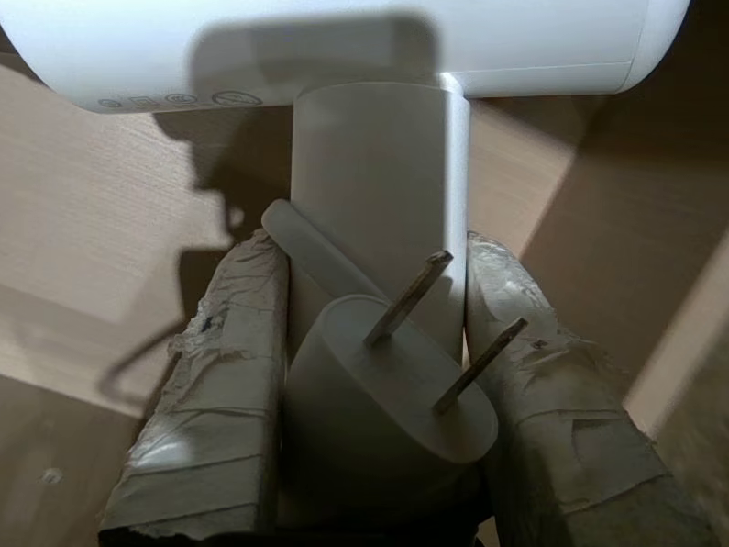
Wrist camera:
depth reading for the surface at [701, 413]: 325 millimeters
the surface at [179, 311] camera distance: 302 millimeters
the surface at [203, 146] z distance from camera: 283 millimeters
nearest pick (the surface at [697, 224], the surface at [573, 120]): the surface at [697, 224]
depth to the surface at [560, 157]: 305 millimeters
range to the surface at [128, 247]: 289 millimeters
